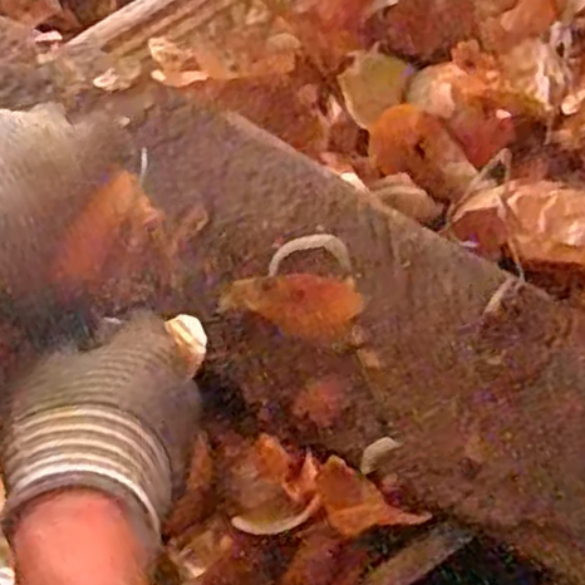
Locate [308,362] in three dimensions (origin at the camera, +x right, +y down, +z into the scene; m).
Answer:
(0.009, 0.037, 0.488)

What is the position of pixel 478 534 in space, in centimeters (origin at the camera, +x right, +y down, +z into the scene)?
(9.4, 12.2, 46.9)

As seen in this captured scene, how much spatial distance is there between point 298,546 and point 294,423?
6.2 centimetres

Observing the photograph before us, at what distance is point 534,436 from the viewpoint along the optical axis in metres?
0.47

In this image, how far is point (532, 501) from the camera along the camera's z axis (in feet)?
1.51

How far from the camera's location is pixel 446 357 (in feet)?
1.60

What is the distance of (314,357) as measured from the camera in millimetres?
487

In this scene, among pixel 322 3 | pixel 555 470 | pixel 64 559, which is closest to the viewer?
pixel 64 559

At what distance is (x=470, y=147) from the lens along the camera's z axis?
55.0cm

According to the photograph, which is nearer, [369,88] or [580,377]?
[580,377]

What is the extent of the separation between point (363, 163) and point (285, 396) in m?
0.16

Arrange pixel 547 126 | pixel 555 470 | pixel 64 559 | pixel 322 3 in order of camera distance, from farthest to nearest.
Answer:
pixel 322 3
pixel 547 126
pixel 555 470
pixel 64 559

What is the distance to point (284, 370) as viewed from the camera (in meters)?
0.49

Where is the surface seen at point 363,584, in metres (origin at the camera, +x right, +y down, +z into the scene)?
(0.036, 0.148, 0.476)

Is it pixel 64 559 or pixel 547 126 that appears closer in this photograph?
pixel 64 559

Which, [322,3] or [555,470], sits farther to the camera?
[322,3]

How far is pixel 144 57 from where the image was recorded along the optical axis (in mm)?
523

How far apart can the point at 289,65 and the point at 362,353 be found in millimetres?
201

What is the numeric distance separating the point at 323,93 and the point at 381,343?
0.17 meters

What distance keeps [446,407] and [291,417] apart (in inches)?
3.16

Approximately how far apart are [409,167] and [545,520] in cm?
21.9

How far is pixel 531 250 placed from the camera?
1.656 feet

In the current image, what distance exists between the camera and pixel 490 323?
0.49 meters
